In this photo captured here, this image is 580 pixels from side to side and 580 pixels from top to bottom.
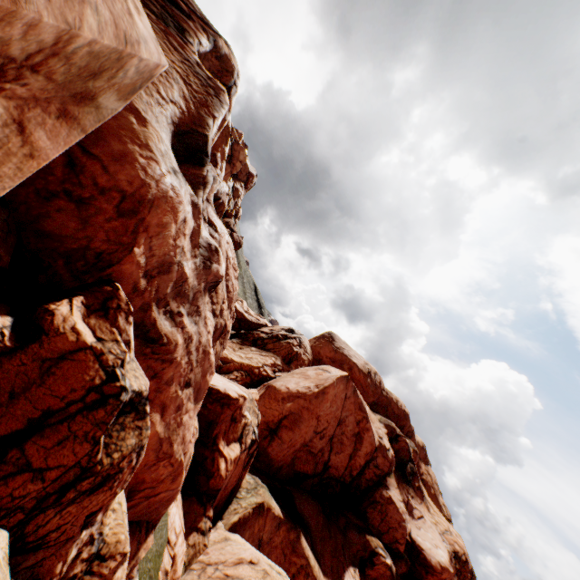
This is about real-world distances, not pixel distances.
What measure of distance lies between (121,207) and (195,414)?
16.4ft

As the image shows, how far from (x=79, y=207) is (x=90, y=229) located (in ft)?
0.78

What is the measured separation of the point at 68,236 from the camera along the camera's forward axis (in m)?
3.02

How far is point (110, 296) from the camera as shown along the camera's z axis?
3.37 meters

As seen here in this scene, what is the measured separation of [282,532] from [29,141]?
77.2 feet

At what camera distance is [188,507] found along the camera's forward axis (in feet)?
43.2

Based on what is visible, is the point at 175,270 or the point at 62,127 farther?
the point at 175,270

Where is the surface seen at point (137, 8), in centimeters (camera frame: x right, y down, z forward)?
(-108, -199, 205)

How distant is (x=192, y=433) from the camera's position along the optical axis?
6.70 meters

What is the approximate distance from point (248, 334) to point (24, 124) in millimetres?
42544

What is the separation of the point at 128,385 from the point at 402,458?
146 feet

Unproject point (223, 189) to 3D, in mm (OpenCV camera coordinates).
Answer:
(-1983, -2981, 8633)

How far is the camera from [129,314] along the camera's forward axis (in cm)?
351

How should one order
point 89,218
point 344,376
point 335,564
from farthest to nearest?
point 344,376, point 335,564, point 89,218

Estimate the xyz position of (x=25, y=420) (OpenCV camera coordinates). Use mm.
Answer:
(-2274, 1119, 2496)

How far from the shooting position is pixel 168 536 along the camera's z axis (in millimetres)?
9680

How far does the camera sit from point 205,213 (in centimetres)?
590

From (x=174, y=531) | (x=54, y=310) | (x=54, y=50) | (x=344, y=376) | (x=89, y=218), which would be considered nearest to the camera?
(x=54, y=50)

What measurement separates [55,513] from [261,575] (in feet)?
46.7

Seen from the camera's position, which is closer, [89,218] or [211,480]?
[89,218]

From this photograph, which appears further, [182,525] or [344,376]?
[344,376]

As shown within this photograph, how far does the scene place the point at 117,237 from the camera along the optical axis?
10.8 feet

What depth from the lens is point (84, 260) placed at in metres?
3.21
